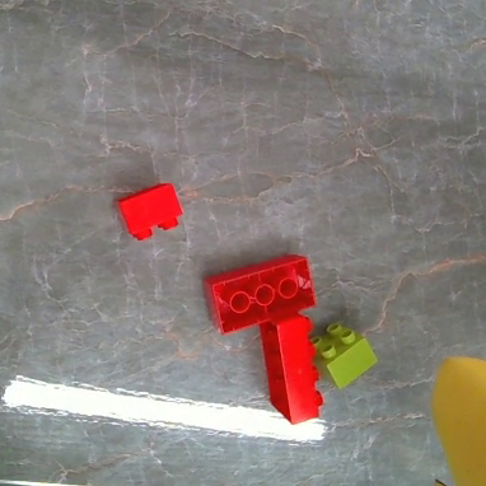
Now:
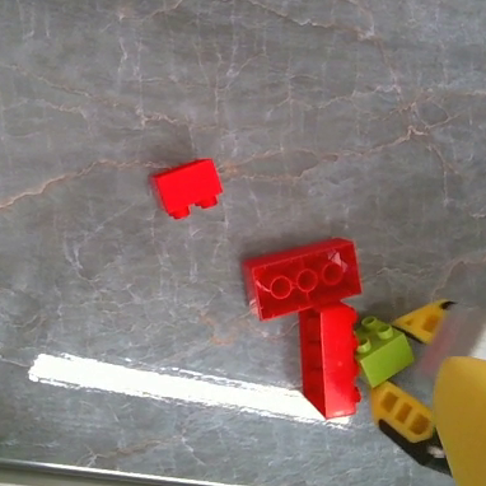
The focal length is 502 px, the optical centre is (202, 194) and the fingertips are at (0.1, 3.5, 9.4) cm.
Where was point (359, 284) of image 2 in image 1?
[313, 297]
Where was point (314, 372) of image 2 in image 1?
[278, 380]
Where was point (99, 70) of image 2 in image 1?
[65, 102]
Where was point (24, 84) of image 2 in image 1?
out of view
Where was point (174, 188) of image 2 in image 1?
[137, 211]
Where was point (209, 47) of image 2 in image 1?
[168, 79]
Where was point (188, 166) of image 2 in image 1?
[150, 190]
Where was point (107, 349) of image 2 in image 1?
[76, 366]
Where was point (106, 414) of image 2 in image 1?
[76, 430]
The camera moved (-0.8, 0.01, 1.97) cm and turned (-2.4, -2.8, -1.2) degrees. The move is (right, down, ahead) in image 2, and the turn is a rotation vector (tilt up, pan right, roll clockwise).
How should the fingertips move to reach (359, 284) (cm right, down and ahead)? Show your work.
Same point in image 1: (313, 297)
Lens distortion: small
Without the rotation = (313, 297) rotated by (2.4, 2.8, 1.2) degrees = (336, 279)
Shift in x = 336 − 359 = -23 px
Pixels from centre = 336 − 202 = 134 px
Depth = (focal length × move right − pixels from centre × move ahead) / shift = (502 × (-0.8) − 134 × 1.97) / (-23) = (-401.6 − 263.98) / (-23) = -665.58 / (-23) = 28.9 cm
Right of the camera = (x − centre x) × depth / focal length = (359 − 202) × 28.9 / 502 = 9.0 cm
Down from the camera = (y − centre y) × depth / focal length = (284 − 194) × 28.9 / 502 = 5.2 cm
From the fingertips = (right, down, depth) − fingertips = (9.0, 5.2, 28.9) − (0.1, 3.5, 9.4) = (8.9, 1.7, 19.5) cm
If I closed now, would that point be between the fingertips? no
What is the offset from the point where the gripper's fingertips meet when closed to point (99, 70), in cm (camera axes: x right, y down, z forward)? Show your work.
Same point in image 1: (65, 102)
Lens distortion: small
Without the rotation = (65, 102) rotated by (2.4, 2.8, 1.2) degrees = (92, 79)
Shift in y = 79 − 70 = 9 px, too small to triangulate
Depth ≈ 27.6 cm
Right of the camera = (x − centre x) × depth / focal length = (99 − 202) × 27.6 / 502 = -5.7 cm
Down from the camera = (y − centre y) × depth / focal length = (70 − 194) × 27.6 / 502 = -6.8 cm
From the fingertips = (right, down, depth) − fingertips = (-5.7, -6.8, 27.6) − (0.1, 3.5, 9.4) = (-5.8, -10.3, 18.2) cm
If I closed now, would that point be between the fingertips? no
